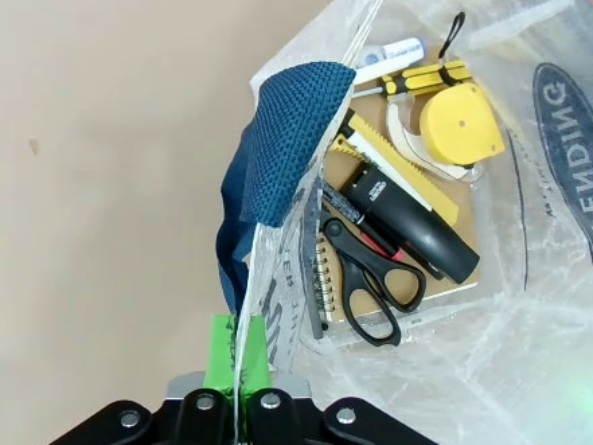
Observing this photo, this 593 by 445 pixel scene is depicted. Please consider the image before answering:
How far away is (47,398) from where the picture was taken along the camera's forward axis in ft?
1.175

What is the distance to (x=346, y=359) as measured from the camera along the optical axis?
0.378 metres

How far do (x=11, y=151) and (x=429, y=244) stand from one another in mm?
337

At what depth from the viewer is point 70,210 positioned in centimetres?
35.5

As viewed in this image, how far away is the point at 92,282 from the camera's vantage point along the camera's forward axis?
36.2 centimetres

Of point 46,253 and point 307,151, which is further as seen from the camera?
point 46,253

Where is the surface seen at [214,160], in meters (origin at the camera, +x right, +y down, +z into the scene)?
(-0.064, -0.049, 0.377)

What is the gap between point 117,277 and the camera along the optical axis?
0.367 m

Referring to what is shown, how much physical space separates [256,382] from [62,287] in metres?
0.296

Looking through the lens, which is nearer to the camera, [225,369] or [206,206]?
[225,369]

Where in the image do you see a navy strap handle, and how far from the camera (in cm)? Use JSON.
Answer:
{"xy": [283, 133], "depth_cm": 13.4}

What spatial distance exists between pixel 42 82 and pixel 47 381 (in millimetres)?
249

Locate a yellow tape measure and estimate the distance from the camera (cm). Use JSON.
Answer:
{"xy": [461, 125], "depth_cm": 37.4}

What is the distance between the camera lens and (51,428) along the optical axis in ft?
1.183

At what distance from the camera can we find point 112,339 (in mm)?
369

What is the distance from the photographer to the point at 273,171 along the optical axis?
135 millimetres

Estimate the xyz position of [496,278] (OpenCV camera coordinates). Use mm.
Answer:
(179, 48, 407)

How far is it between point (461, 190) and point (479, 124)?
0.066 m

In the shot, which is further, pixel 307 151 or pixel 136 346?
pixel 136 346
